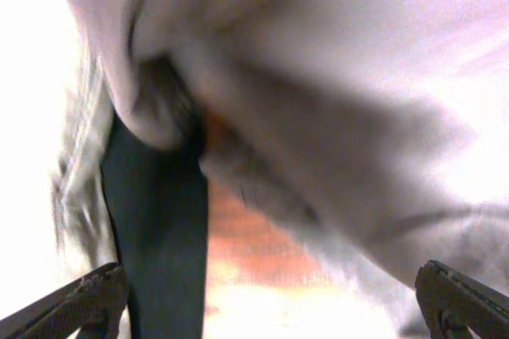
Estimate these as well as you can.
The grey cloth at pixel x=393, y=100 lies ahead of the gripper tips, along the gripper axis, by 10.0 cm.
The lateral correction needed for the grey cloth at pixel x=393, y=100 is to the right.
